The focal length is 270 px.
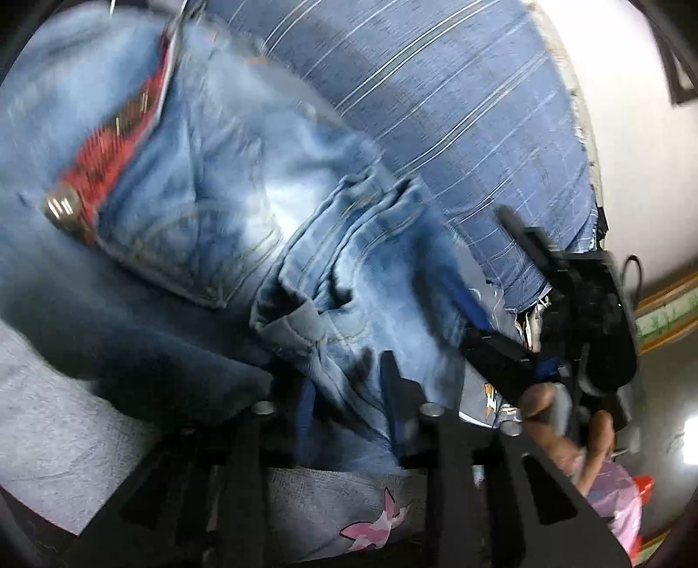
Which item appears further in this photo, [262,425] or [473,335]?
[473,335]

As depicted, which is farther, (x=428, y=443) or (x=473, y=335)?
(x=473, y=335)

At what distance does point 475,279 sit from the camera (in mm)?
468

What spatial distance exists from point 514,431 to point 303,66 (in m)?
0.434

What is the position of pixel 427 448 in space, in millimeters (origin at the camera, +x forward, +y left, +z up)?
(65, -23, -46)

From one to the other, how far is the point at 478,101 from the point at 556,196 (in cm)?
32.3

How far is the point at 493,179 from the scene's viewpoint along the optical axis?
42.9 cm

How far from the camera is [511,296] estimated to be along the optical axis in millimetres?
685

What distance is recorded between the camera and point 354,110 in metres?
0.338

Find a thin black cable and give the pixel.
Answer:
[633,258]

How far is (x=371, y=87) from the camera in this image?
312 mm

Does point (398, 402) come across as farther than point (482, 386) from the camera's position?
No

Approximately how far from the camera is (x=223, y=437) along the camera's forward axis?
6.3 centimetres

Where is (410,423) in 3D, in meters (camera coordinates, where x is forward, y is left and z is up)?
(0.075, -0.020, -0.042)

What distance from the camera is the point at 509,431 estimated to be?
0.062 metres

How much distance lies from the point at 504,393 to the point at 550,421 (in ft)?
0.212

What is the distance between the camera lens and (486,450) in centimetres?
6.1

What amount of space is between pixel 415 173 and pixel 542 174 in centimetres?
30.6
